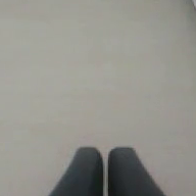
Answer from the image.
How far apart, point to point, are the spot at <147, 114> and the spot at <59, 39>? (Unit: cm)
16.7 cm
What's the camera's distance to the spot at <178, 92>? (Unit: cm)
48.1 cm
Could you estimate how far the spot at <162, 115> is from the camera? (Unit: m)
0.451 m
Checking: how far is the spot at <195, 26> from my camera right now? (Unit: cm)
59.1 cm
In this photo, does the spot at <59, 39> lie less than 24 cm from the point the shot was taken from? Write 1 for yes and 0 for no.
0
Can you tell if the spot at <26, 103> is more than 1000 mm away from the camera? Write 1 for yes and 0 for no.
0
